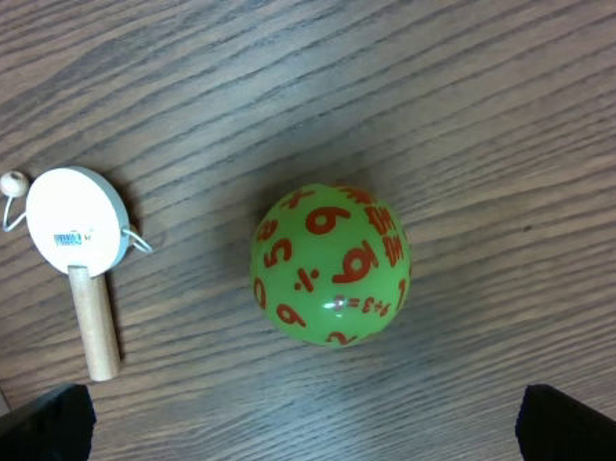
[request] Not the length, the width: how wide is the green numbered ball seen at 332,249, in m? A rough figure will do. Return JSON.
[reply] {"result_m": 0.06}
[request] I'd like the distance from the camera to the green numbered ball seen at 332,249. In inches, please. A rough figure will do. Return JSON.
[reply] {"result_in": 6}
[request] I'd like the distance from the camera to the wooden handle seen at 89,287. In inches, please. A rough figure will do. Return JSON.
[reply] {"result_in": 8}
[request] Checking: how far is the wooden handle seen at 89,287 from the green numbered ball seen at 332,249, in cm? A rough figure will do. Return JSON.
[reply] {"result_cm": 12}
